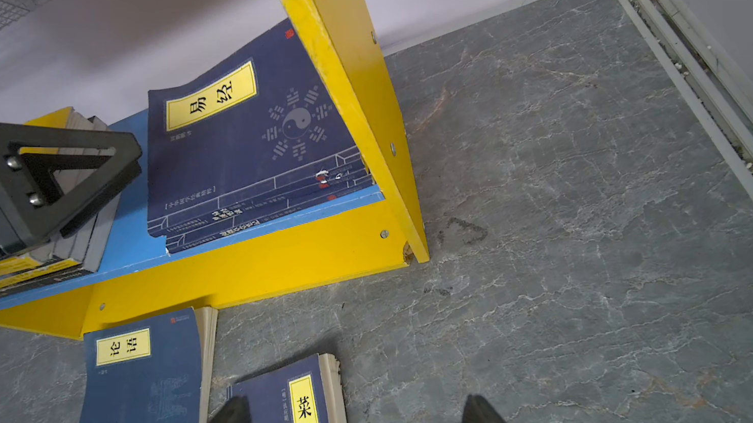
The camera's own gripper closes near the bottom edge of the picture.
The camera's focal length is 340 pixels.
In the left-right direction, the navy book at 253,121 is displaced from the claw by 7.5 cm to the left.
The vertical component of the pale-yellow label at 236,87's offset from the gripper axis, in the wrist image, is 5.8 cm up.
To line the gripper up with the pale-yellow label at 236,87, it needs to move 9.2 cm to the left.
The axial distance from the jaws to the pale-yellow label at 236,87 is 21.6 cm.
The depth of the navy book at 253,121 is 25.1 cm.
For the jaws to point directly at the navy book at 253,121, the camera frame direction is up.
